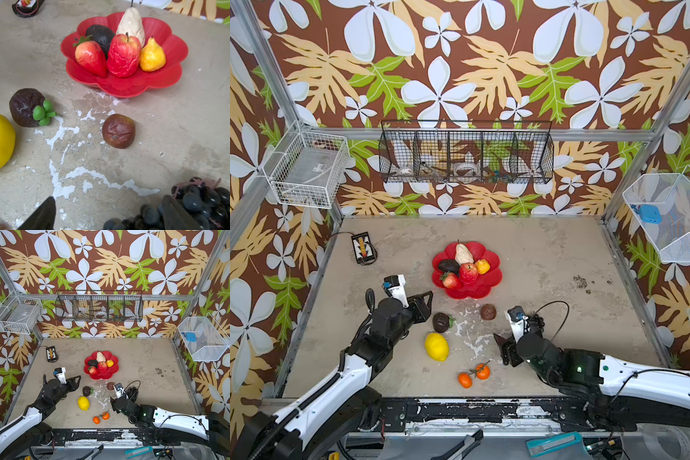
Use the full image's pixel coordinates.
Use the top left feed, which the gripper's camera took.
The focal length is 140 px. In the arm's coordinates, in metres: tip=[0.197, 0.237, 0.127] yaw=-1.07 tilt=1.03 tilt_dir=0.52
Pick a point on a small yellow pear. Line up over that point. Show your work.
Small yellow pear: pixel (152, 56)
Spot straight below the gripper: (109, 212)
Error right in the picture: about 0.091 m
Error up in the picture: about 0.249 m
Picture right, in the arm's axes = (cos(yaw), sin(yaw)) = (cos(-1.07), sin(-1.07)) = (0.480, -0.877)
Picture up, in the arm's axes = (-sin(yaw), cos(yaw)) = (0.877, 0.480)
Move = error right * picture right + error up * picture up = 0.091 * (0.480, -0.877) + 0.249 * (0.877, 0.480) = (0.262, 0.040) m
Goal = tip + move = (0.197, 0.237) + (0.262, 0.040) = (0.459, 0.277) m
Length of the move = sqrt(0.262^2 + 0.040^2) = 0.265 m
Lined up to begin with (within 0.02 m)? 0.265 >= 0.02, so no
